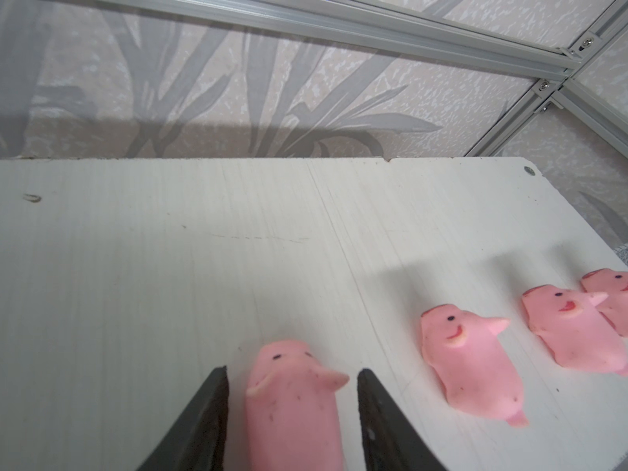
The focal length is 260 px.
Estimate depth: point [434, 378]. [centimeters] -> 13.1cm.
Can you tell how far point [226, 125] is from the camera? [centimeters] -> 33.2cm.
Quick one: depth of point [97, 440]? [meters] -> 0.079m.
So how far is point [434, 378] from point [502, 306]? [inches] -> 2.9in.
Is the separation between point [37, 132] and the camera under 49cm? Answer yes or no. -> Yes.
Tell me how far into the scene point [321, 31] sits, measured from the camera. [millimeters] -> 263mm.
